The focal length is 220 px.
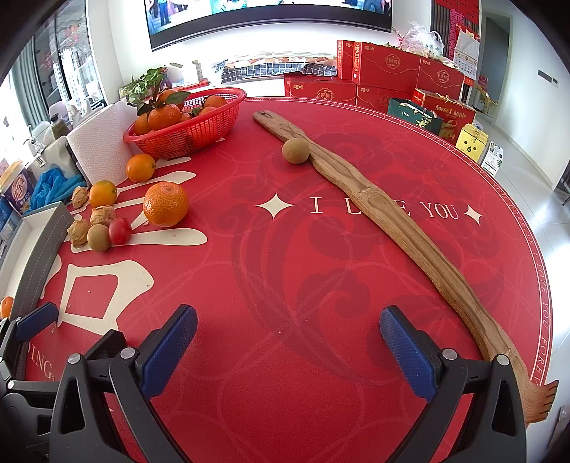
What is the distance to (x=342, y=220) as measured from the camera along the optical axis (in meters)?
0.15

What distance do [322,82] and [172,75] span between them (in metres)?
1.20

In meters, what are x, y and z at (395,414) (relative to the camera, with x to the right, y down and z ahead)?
(0.055, 0.087, 0.076)

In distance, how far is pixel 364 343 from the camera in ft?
0.34

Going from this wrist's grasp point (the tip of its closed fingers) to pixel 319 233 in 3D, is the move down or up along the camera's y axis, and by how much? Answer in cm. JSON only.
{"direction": "up", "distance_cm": 4.4}

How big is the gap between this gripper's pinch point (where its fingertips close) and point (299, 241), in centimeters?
4.2

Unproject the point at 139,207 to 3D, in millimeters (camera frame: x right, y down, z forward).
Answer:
(-144, -36, 179)

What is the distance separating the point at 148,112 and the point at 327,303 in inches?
11.86

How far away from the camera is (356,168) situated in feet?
0.59

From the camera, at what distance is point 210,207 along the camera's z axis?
170 mm

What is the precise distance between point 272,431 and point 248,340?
0.167 feet

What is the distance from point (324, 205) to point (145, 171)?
18.8 centimetres

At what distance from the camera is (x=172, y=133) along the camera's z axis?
0.18 m

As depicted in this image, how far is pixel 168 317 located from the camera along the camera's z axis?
115mm

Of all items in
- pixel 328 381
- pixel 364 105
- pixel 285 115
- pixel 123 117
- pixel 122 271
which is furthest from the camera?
pixel 364 105

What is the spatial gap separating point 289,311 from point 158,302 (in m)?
0.08

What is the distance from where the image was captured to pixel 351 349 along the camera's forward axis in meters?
0.10

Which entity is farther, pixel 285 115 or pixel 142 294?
pixel 285 115

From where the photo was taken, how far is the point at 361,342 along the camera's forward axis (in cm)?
10.3

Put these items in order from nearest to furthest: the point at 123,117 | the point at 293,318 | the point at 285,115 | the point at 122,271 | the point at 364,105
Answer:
the point at 293,318, the point at 122,271, the point at 123,117, the point at 285,115, the point at 364,105

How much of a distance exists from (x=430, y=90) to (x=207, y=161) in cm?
151.3

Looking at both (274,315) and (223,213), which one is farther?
(223,213)

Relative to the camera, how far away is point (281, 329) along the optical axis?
0.11m

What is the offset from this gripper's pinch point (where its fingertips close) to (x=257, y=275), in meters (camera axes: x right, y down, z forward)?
(-0.019, -0.017, 0.002)

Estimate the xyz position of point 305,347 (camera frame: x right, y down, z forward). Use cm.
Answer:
(1.0, 5.3, 10.4)

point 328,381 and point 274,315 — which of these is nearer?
point 328,381

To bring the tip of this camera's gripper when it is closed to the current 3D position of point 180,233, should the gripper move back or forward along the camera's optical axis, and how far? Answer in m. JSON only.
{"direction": "forward", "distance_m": 0.025}
